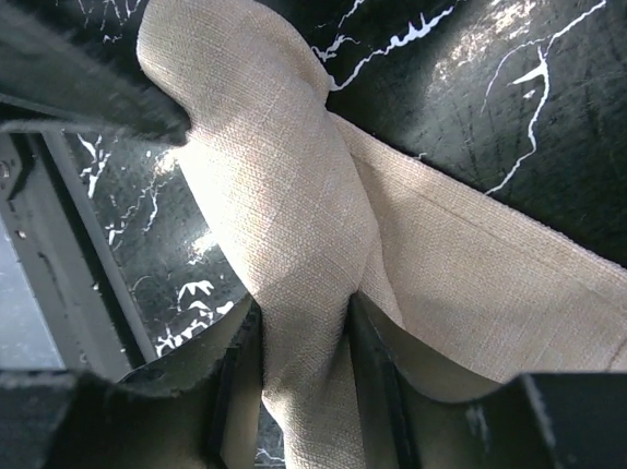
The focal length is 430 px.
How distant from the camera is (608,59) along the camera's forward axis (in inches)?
4.05

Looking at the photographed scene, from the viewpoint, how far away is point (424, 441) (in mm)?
56

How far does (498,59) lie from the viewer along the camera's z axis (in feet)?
0.386

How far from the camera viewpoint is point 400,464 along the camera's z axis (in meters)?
0.069

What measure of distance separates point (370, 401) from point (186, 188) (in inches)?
6.00

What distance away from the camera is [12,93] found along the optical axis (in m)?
0.101

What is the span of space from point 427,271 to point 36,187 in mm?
316

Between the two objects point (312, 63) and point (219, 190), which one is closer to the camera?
point (219, 190)

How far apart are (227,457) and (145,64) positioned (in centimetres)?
10.2

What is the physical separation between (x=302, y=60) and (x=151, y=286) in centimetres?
17.8

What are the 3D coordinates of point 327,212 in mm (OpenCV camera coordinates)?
(4, -6, 124)

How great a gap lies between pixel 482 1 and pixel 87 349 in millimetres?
351

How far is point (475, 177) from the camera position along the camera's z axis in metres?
0.128

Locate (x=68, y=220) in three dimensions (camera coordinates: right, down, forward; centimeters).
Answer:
(-17.9, -1.0, 31.1)

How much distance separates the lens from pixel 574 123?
0.361ft

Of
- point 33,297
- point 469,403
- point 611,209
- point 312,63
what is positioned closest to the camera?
point 469,403

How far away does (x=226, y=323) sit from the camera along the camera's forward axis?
0.352 feet

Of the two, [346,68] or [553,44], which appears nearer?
[553,44]

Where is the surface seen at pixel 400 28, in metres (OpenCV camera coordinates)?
(0.027, -0.064, 0.132)

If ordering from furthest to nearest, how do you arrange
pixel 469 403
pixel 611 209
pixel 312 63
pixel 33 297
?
pixel 33 297, pixel 312 63, pixel 611 209, pixel 469 403

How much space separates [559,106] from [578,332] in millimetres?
63

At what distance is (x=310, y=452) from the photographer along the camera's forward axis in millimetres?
126

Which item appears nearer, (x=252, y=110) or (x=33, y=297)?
(x=252, y=110)
